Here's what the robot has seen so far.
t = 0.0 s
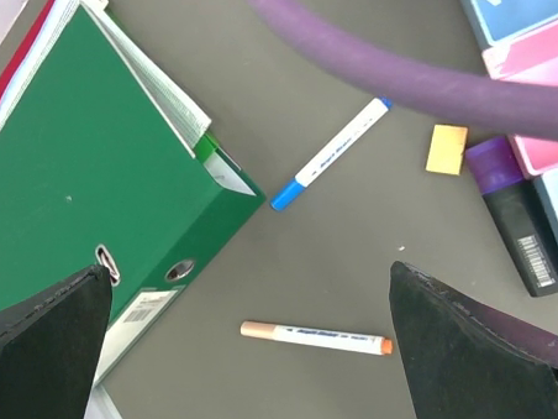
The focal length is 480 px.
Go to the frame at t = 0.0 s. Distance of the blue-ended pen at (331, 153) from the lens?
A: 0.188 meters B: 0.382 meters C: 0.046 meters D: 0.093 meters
B: 0.382 meters

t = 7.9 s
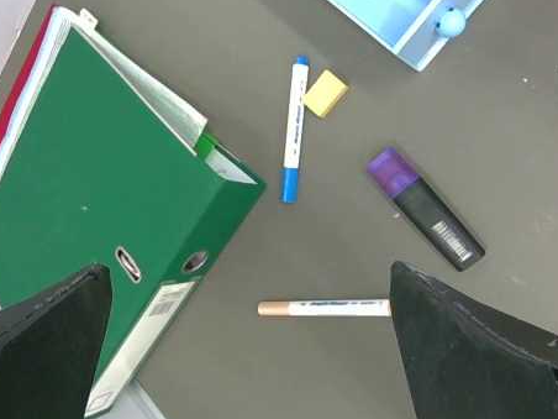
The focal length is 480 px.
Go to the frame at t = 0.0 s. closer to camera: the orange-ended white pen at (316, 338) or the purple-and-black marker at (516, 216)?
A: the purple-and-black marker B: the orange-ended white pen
A: the purple-and-black marker

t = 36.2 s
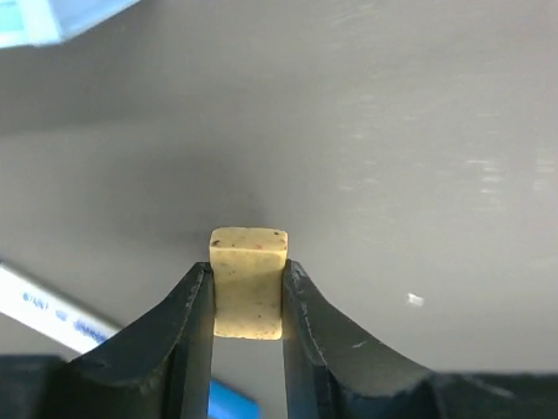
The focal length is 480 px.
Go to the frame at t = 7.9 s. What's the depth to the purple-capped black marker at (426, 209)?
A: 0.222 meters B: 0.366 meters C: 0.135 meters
B: 0.366 meters

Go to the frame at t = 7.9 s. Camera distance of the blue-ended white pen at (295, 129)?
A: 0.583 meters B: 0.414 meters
B: 0.414 meters

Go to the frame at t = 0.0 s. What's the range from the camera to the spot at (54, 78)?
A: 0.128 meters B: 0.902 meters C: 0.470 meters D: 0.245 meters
C: 0.470 meters

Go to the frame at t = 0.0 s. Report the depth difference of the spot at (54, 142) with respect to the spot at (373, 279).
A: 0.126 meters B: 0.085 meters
B: 0.085 meters

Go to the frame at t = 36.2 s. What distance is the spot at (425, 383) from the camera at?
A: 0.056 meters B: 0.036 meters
B: 0.036 meters

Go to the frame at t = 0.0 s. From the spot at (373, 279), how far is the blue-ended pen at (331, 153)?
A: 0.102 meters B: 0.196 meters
A: 0.102 meters

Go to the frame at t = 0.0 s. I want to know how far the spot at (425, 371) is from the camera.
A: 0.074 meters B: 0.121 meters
B: 0.121 meters

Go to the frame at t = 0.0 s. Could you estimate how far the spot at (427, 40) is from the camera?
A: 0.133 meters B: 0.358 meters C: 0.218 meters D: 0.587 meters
B: 0.358 meters

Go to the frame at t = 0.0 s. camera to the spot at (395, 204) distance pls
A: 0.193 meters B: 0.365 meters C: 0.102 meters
B: 0.365 meters

